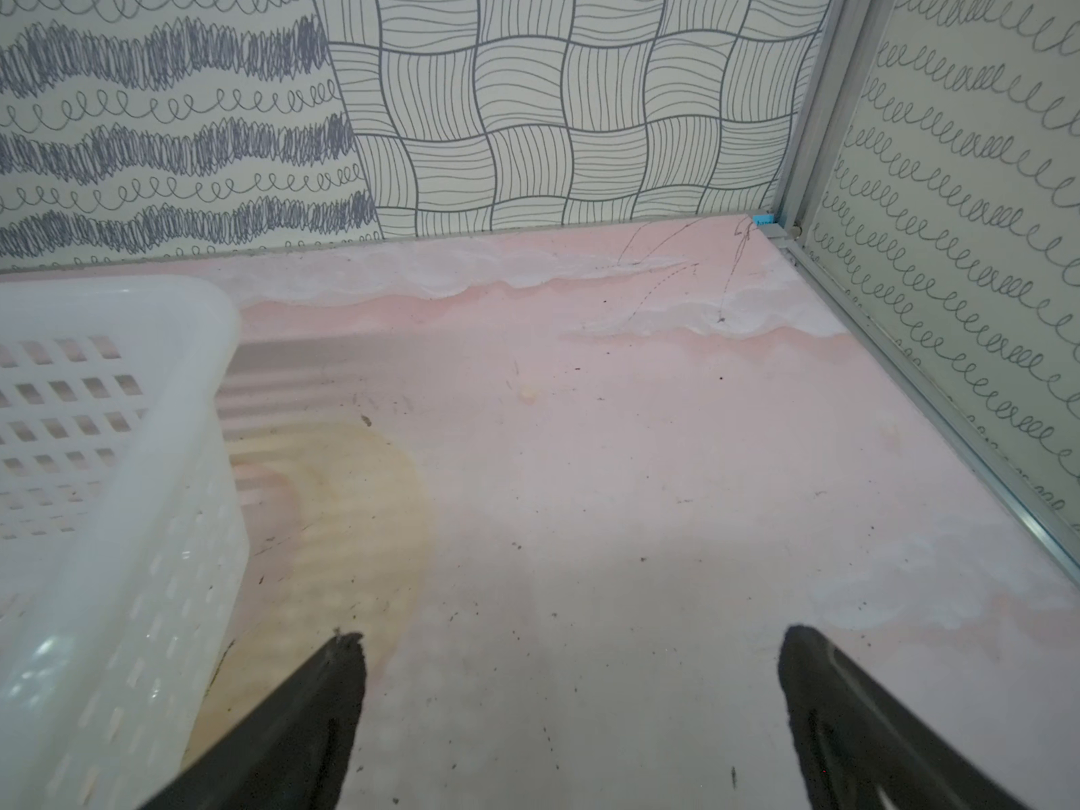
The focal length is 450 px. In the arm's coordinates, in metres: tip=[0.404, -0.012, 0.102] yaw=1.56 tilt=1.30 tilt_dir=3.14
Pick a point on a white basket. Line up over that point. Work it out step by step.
White basket: pixel (85, 530)
Where the gripper would land: (569, 756)
Offset right in the image ~ -0.100 m
Offset up in the image ~ 0.014 m
Image right, in the arm's axes = (cos(yaw), sin(yaw)) = (cos(1.56), sin(1.56)) = (0.011, 1.000)
Image up, in the arm's axes = (-sin(yaw), cos(yaw)) = (-1.000, 0.011)
Move = offset right * image right + offset up * image up = -0.100 * (0.011, 1.000) + 0.014 * (-1.000, 0.011) = (-0.015, -0.100) m
New position = tip + move = (0.404, -0.012) + (-0.015, -0.100) = (0.389, -0.112) m
Length of the move = sqrt((-0.015)**2 + (-0.100)**2) = 0.101 m
Lined up already (within 0.02 m)? 0.101 >= 0.02, so no
